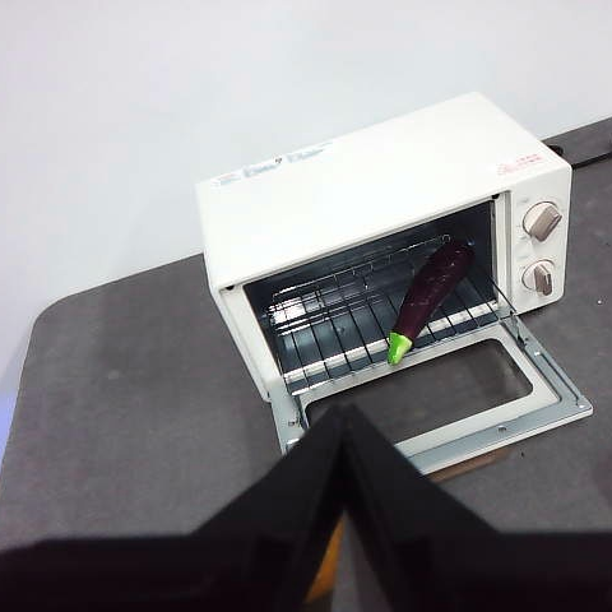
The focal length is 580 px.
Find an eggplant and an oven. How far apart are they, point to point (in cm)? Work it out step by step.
Eggplant: at (431, 291), depth ≈ 60.0 cm
Oven: at (358, 179), depth ≈ 60.4 cm
Difference across the image ≈ 14.0 cm
Depth difference = 60.4 − 60.0 = 0.4 cm
Straight-line distance = √(difference across the image² + depth difference²) = √(14.0² + 0.4²) = 14.0 cm
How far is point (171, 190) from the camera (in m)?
0.871
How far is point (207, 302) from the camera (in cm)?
84.7
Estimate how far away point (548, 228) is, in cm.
56.9
